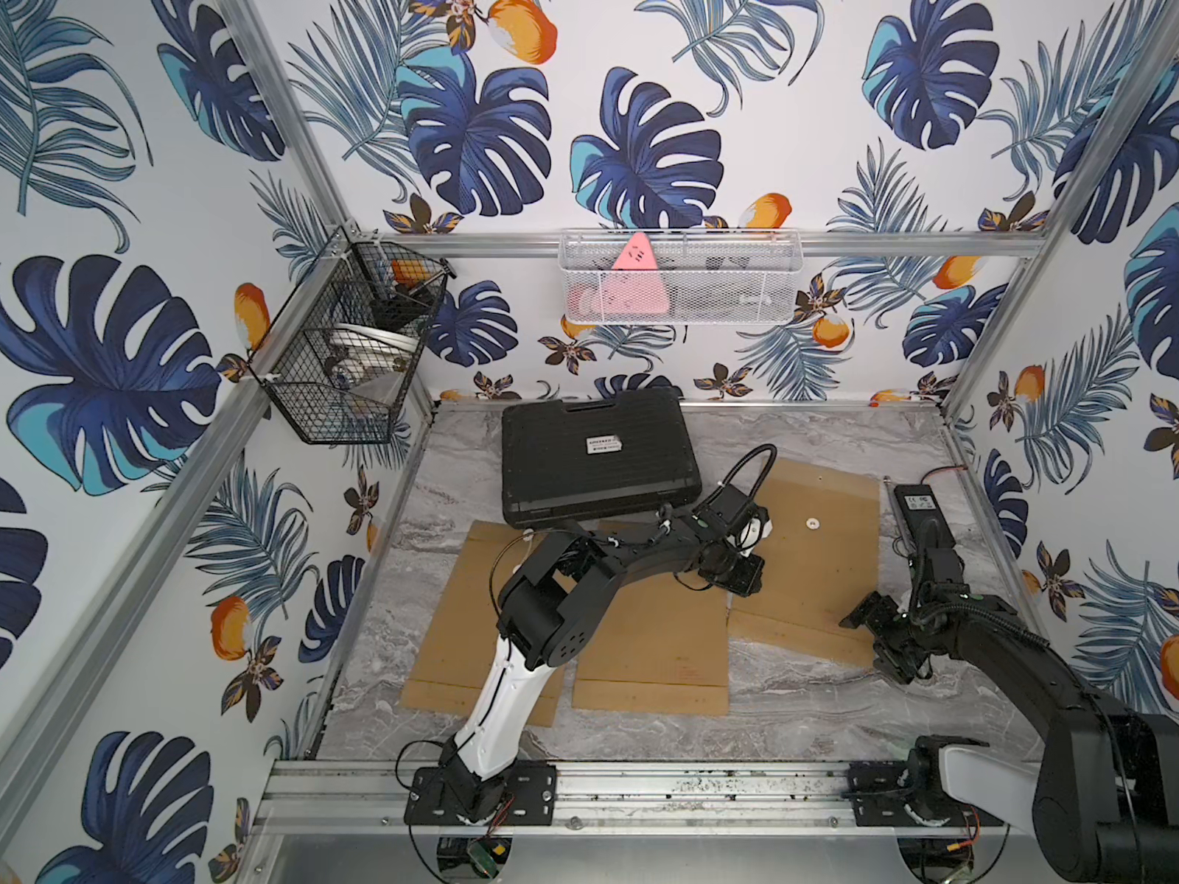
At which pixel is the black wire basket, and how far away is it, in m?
(334, 362), 0.853 m
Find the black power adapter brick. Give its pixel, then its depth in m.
(921, 504), 1.044 m
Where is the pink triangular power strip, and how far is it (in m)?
(634, 285), 0.931 m
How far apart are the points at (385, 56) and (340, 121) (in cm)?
12.5
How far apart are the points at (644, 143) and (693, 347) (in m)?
0.415
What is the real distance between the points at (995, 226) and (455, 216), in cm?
92.8
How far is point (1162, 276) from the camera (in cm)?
74.4
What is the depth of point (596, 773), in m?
0.786
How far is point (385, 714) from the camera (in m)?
0.834
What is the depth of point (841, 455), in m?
1.156
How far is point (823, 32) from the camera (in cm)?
73.1
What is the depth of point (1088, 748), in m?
0.426
